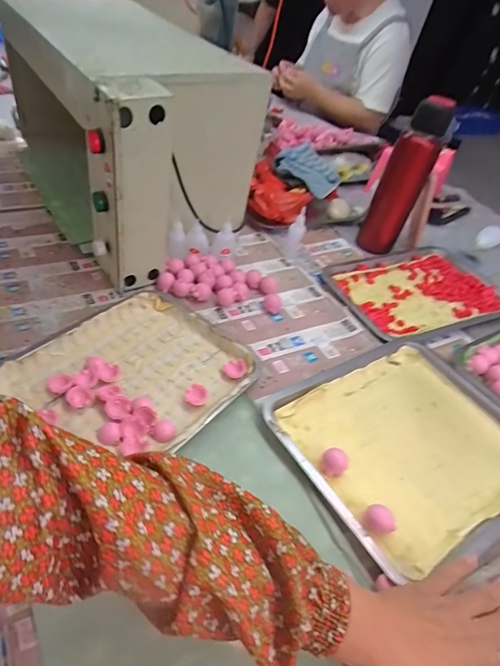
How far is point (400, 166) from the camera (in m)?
0.725
